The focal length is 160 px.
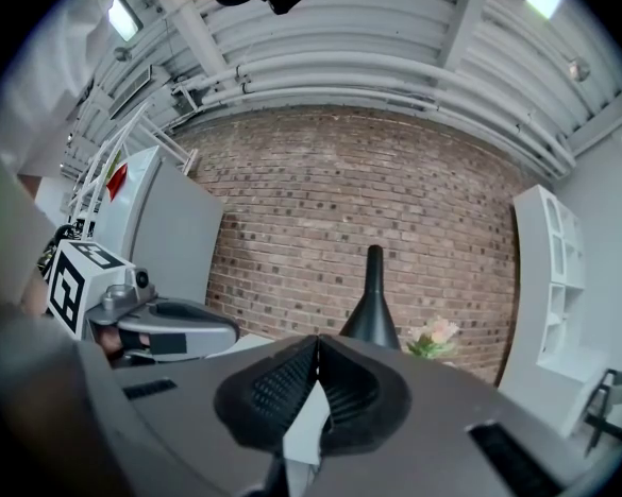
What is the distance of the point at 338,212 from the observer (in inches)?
35.61

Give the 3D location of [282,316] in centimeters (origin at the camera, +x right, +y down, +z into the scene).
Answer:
(-16.3, 38.2, 84.9)

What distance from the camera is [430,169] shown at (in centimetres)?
86.9

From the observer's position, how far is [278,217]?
0.956 metres

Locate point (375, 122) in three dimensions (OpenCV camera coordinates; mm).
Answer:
(484, -973, 997)

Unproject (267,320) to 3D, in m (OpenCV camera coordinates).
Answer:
(-0.252, 0.409, 0.858)

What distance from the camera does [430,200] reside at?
0.835 m

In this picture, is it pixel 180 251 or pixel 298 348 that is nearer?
pixel 298 348

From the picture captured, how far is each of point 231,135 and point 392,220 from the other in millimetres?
1481

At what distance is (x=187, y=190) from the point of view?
0.649 metres

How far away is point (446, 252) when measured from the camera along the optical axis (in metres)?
0.767

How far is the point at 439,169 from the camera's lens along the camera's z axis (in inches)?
33.81

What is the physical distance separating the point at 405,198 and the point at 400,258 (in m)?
0.377

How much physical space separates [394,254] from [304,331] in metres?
0.656

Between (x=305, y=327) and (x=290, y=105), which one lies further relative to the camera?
(x=290, y=105)

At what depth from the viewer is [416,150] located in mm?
909

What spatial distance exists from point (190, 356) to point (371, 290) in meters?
0.337

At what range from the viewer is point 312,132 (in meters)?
1.048

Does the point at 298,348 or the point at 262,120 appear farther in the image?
the point at 262,120

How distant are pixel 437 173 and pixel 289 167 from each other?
100.8 cm

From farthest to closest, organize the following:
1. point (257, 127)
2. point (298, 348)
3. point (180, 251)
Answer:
point (257, 127) → point (180, 251) → point (298, 348)

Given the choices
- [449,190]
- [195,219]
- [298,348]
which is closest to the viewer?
[298,348]

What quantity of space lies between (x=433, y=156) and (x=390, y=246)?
0.784 meters
